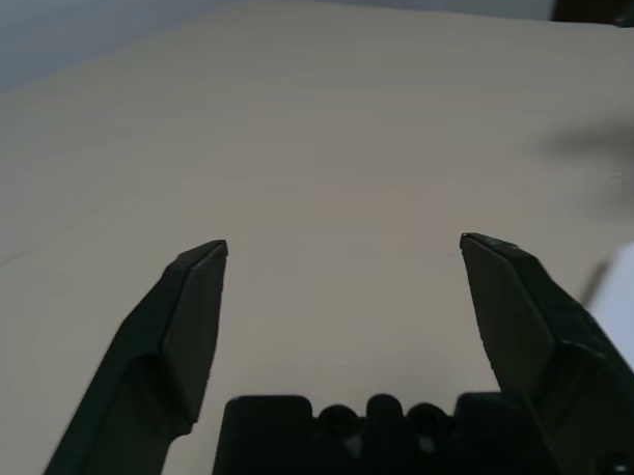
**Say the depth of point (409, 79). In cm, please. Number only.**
53.8

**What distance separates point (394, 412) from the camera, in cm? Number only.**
6.2

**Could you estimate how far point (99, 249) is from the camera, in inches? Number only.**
14.3

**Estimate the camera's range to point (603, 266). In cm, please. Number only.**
28.5

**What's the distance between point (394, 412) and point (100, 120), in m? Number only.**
0.635

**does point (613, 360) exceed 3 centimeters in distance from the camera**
yes

